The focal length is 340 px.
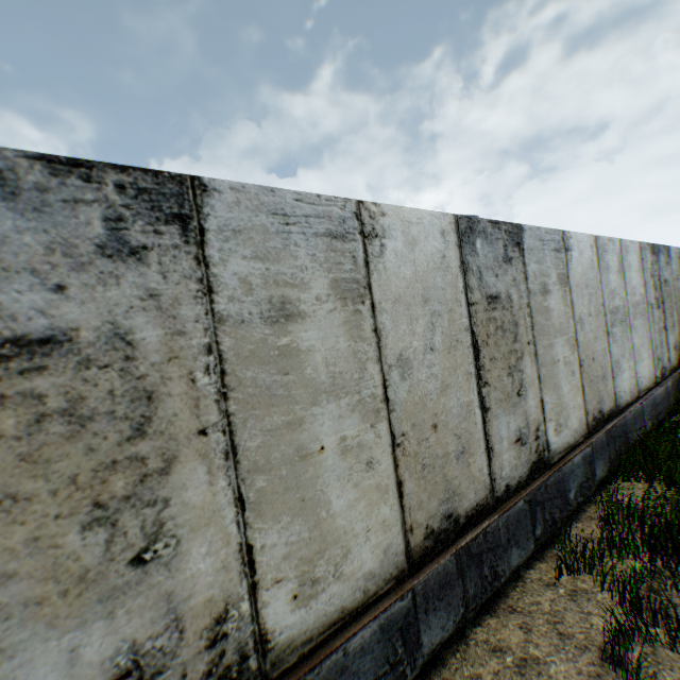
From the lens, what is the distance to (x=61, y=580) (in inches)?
58.1

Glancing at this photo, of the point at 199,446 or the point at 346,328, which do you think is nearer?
the point at 199,446

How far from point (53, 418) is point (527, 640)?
12.7ft

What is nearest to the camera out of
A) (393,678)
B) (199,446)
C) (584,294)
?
(199,446)

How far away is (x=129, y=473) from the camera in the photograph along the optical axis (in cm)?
164

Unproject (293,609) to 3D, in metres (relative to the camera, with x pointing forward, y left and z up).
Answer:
(2.09, 0.28, -1.66)

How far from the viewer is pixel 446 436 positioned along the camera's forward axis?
3035 mm

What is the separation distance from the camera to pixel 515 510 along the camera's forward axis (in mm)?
3545

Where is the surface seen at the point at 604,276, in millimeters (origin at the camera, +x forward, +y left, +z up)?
(5598, -4347, 1041)

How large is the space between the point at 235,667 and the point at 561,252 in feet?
18.0

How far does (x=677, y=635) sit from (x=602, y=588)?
2.12ft

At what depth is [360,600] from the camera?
2.38 m

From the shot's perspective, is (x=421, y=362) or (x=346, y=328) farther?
(x=421, y=362)

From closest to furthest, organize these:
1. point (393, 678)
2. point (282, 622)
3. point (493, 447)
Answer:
point (282, 622) < point (393, 678) < point (493, 447)

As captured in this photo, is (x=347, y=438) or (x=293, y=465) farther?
(x=347, y=438)

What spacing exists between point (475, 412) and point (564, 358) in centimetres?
214

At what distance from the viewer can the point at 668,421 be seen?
6.42 meters

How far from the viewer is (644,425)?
20.3 ft

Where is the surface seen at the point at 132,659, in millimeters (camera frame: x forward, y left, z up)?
(1605, 981, -1508)

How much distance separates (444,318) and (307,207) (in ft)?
5.21

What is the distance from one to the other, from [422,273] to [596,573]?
3587 mm

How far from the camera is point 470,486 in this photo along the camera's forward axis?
319cm

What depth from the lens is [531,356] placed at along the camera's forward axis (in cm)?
402
